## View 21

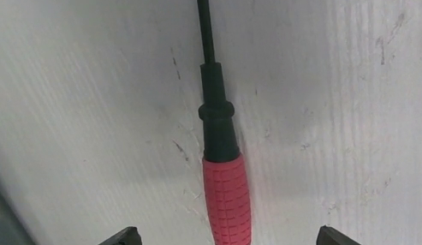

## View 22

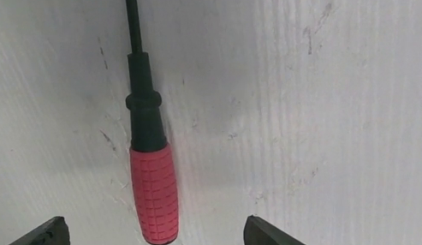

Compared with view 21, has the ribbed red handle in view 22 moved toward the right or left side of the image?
Left.
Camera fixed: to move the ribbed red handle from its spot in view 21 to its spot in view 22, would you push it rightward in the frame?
No.
